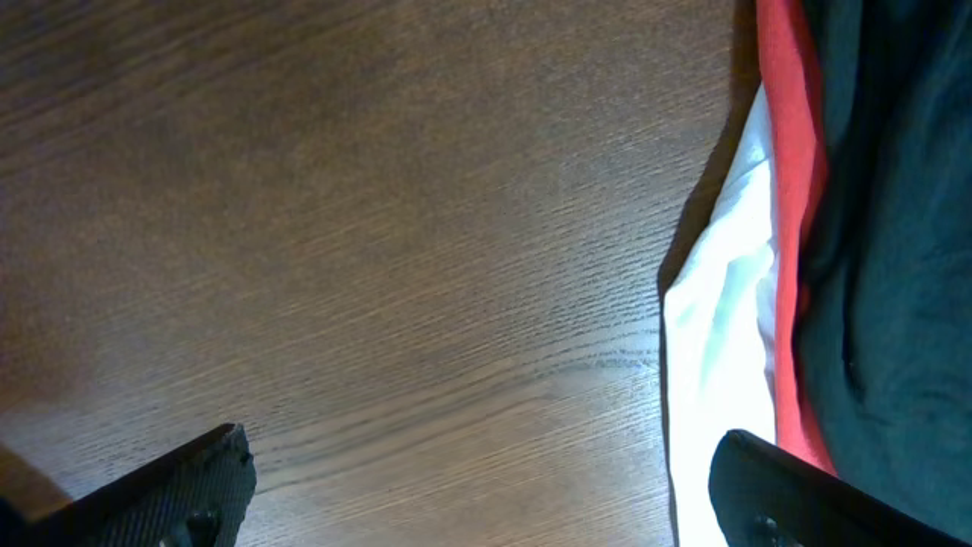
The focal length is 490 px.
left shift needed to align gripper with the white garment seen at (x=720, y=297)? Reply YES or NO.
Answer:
NO
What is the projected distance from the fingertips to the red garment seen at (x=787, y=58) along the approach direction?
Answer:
11.8 centimeters
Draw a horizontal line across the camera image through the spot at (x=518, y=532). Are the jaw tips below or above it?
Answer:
above
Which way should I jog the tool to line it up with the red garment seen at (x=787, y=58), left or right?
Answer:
right
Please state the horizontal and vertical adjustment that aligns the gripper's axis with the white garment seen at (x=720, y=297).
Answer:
10.3 centimeters right, 2.7 centimeters down
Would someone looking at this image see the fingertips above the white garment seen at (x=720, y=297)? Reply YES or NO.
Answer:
NO
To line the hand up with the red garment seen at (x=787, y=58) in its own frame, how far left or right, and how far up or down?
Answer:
10.8 centimeters right, 6.8 centimeters up
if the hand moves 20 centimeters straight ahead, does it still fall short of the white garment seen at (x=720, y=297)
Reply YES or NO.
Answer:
NO
